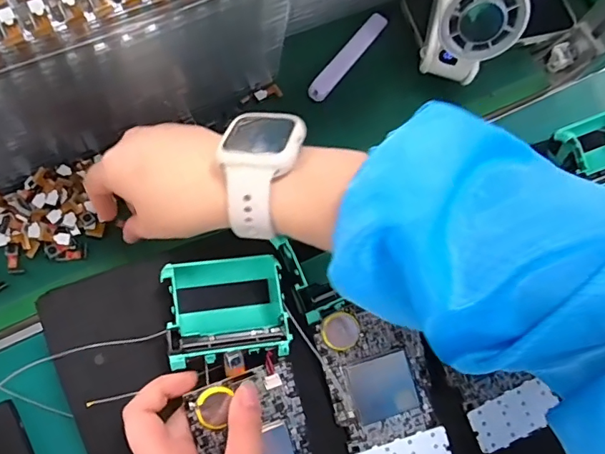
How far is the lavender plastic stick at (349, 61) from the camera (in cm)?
41.8
